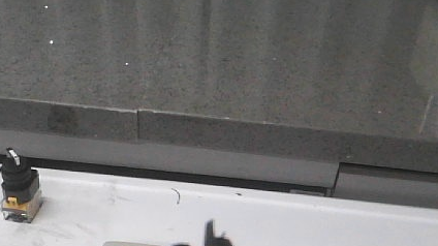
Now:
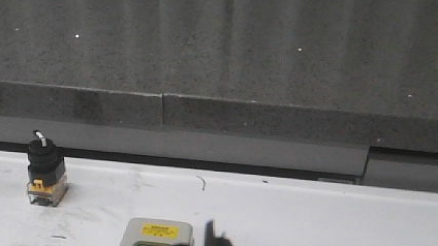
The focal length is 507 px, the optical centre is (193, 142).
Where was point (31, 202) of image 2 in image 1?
[5, 218]
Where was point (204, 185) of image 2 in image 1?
[178, 198]
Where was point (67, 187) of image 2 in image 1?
[42, 202]
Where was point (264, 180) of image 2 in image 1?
[238, 193]
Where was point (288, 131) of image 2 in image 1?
[261, 147]
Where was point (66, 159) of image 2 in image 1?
[41, 171]
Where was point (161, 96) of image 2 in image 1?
[136, 112]
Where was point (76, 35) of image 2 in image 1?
[51, 41]
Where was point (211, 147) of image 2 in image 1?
[186, 159]
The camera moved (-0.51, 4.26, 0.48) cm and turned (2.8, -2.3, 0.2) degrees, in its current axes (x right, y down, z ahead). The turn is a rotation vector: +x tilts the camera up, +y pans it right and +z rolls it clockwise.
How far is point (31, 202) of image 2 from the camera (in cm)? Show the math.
Same point in image 1: (5, 218)
Lens distortion: small
Without the rotation = (5, 218) rotated by (-2.8, 2.3, -0.2) degrees = (27, 243)
Parallax in y = 243 - 202 = 41 px
Pixels from centre = 243 - 142 = 101 px
Depth = (focal length * move down - pixels from centre * move ahead) / parallax = (507 * 4.26 - 101 * 0.48) / 41 = (2159.82 - 48.48) / 41 = 2111.34 / 41 = 51.5 cm
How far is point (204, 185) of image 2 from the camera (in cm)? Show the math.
Same point in image 1: (178, 198)
Lens distortion: small
Without the rotation = (178, 198) rotated by (-2.8, 2.3, -0.2) degrees = (199, 223)
Parallax in y = 223 - 185 = 38 px
Pixels from centre = 223 - 142 = 81 px
Depth = (focal length * move down - pixels from centre * move ahead) / parallax = (507 * 4.26 - 81 * 0.48) / 38 = (2159.82 - 38.88) / 38 = 2120.94 / 38 = 55.8 cm
